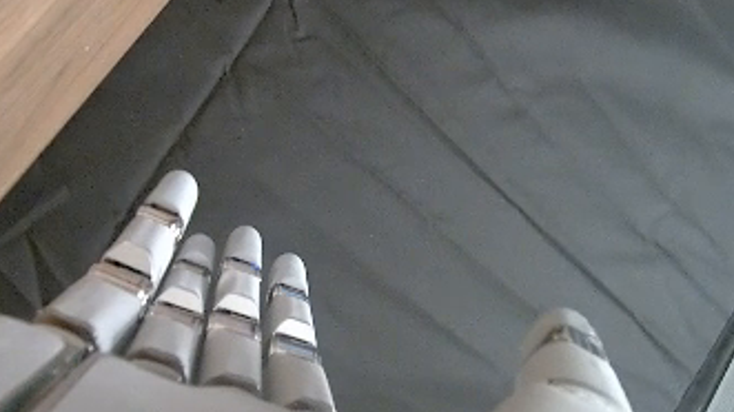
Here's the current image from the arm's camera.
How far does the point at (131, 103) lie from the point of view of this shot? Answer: approx. 48.7 cm
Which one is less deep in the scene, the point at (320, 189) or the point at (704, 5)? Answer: the point at (320, 189)
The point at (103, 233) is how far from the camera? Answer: approx. 46.7 cm
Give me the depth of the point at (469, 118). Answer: approx. 64.5 cm
